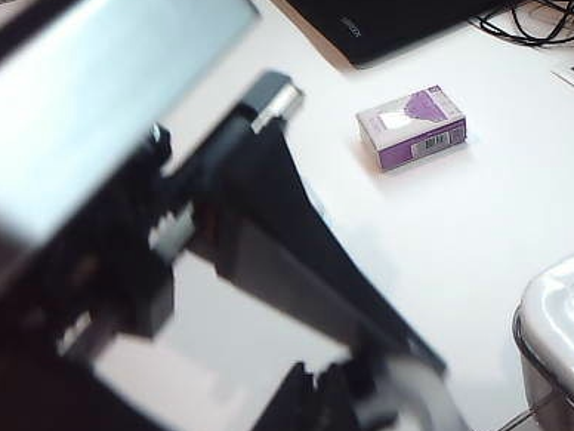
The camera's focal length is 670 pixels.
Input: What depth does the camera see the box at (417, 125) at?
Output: 0.520 meters
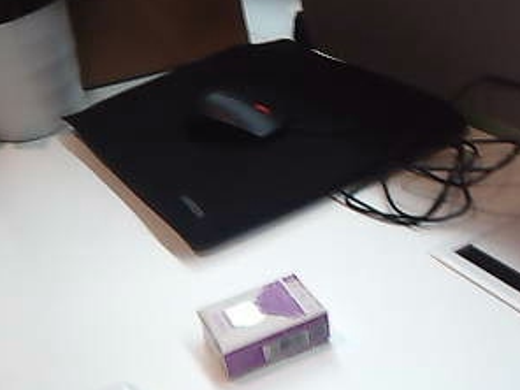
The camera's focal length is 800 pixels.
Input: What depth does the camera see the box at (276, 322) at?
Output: 0.517 meters
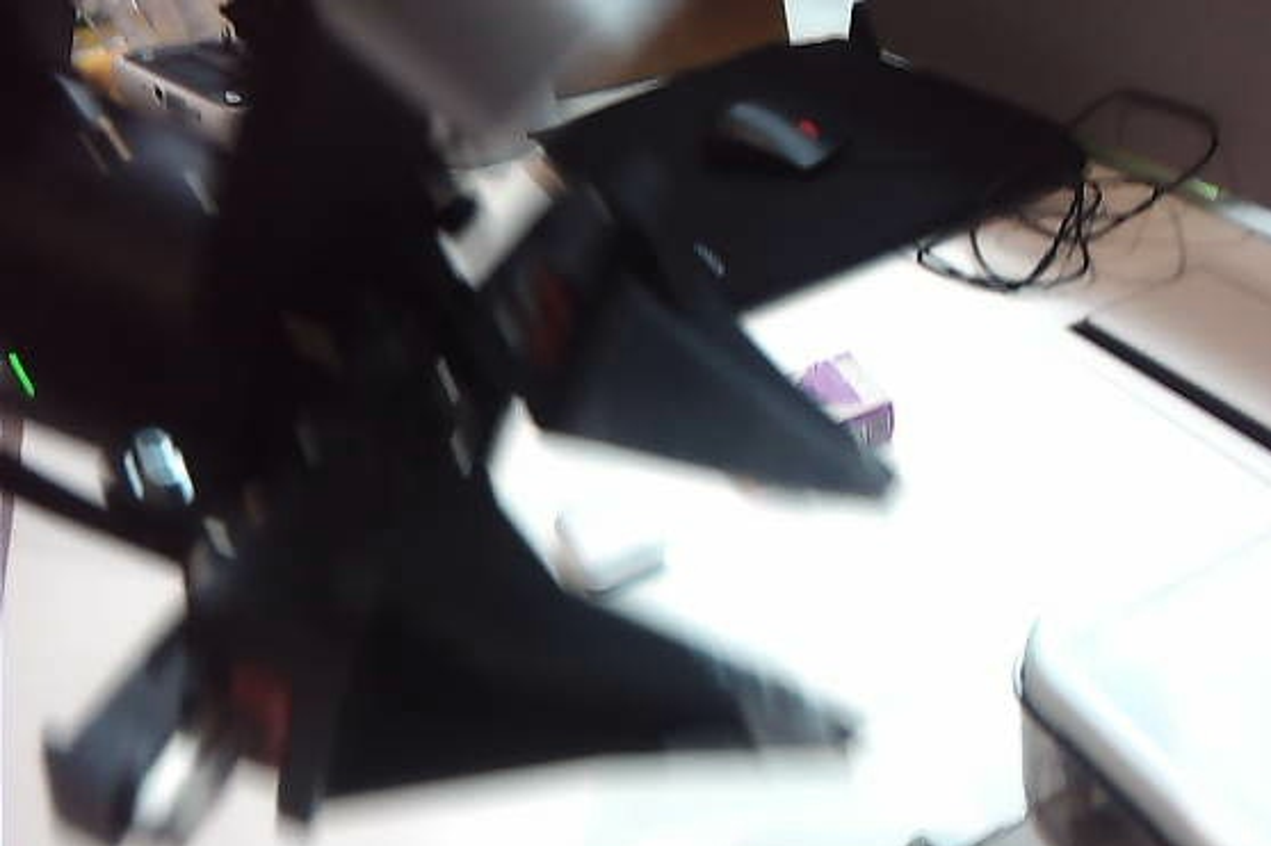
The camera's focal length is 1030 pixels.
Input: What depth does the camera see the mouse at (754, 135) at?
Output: 0.711 meters
